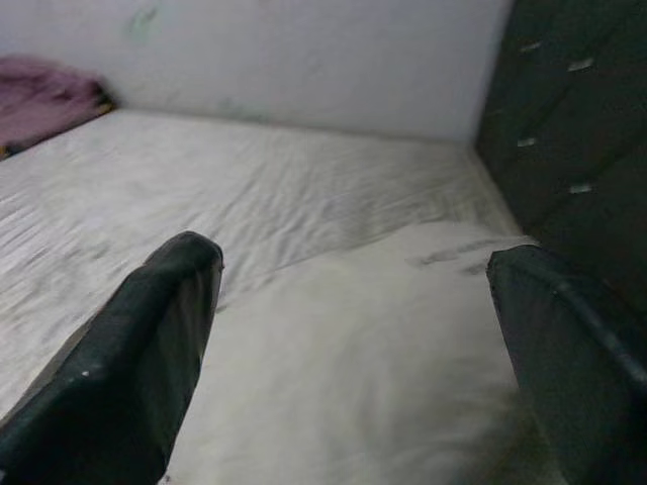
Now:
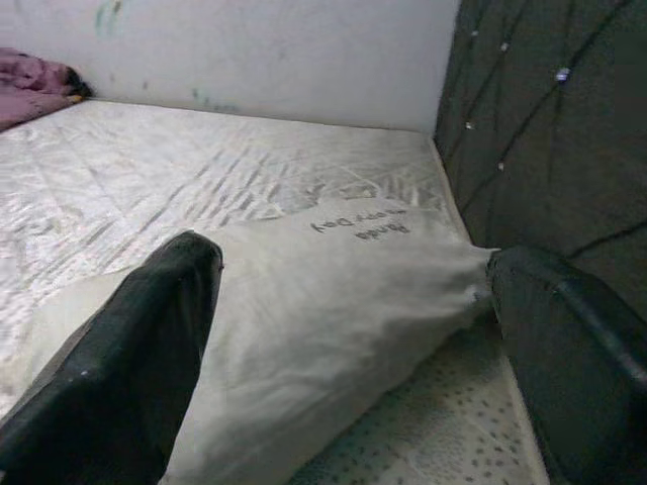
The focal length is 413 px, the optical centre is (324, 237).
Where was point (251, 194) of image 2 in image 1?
[304, 212]
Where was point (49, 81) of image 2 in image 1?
[80, 89]
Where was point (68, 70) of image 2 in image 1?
[98, 78]
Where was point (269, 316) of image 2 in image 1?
[402, 370]
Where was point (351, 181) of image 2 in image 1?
[402, 196]
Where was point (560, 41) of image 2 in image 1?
out of view
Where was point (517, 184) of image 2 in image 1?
[611, 212]
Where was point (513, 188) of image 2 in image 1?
[605, 216]
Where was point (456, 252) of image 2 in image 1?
hidden
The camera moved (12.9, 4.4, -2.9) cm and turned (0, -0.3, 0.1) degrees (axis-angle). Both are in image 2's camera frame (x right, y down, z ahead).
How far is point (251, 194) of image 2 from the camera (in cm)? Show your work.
Same point in image 1: (304, 212)
Lens distortion: small
Without the rotation = (304, 212) rotated by (0, 0.3, -0.1) degrees = (306, 212)
Parallax in x = 306 − 251 = 55 px
Pixels from centre = 306 − 324 = -18 px
Depth = (focal length × move right − pixels from centre × move ahead) / parallax = (413 × 12.9 − (-18) × (-2.9)) / 55 = (5327.7 − 52.2) / 55 = 5275.5 / 55 = 95.9 cm
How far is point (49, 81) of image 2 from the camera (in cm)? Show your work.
Same point in image 1: (80, 89)
Lens distortion: small
Without the rotation = (80, 89) rotated by (0, 0.3, -0.1) degrees = (83, 90)
Parallax in x = 83 − 49 = 34 px
Pixels from centre = 83 − 324 = -241 px
Depth = (focal length × move right − pixels from centre × move ahead) / parallax = (413 × 12.9 − (-241) × (-2.9)) / 34 = (5327.7 − 698.9) / 34 = 4628.8 / 34 = 136.1 cm
